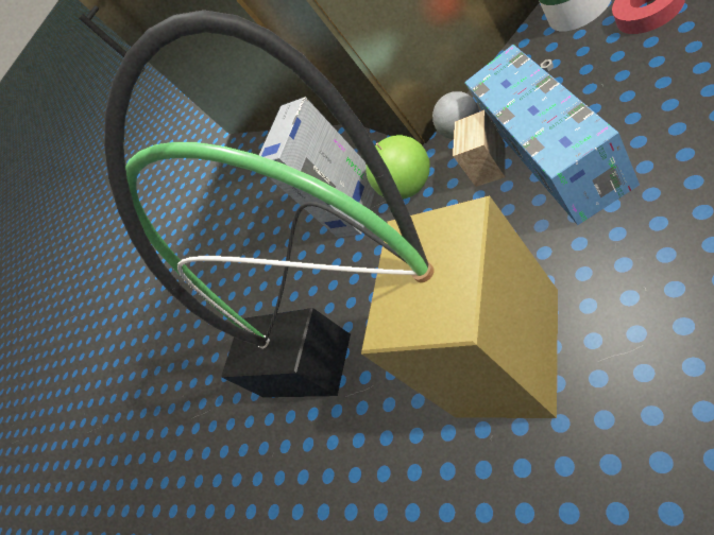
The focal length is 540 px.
> From where the camera is, is the block at x=479, y=149 the more distant one compared to the spot at x=520, y=366? Reply YES or NO.
YES.
> Estimate depth: the ball at x=453, y=111.
63.5 cm.
> How far is the box at x=554, y=134 from me, looking through this camera?
48.9 cm.
> From the camera, how far is the spot at x=261, y=240?
83.8 cm.
> Tell me the distance from the viewpoint to the spot at x=459, y=137.
59.3 cm.
